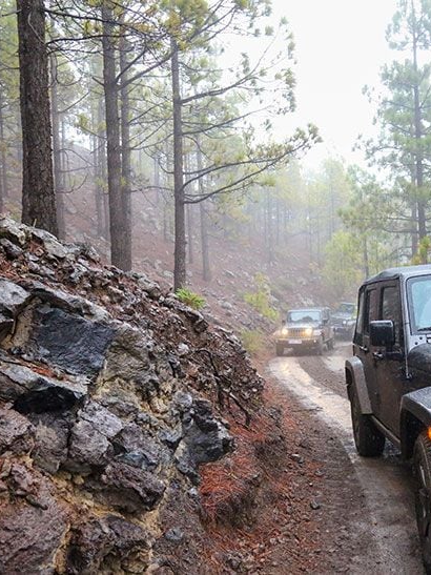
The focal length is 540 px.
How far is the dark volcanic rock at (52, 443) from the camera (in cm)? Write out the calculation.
Opposite edges: (49, 413), (52, 473)
Real size ≈ 35.0 cm
Size in pixels = √((52 − 49)² + (473 − 413)²) = 60 px
Depth = focal length × real size / size in pixels = 540 × 35.0 / 60 = 315.0 cm
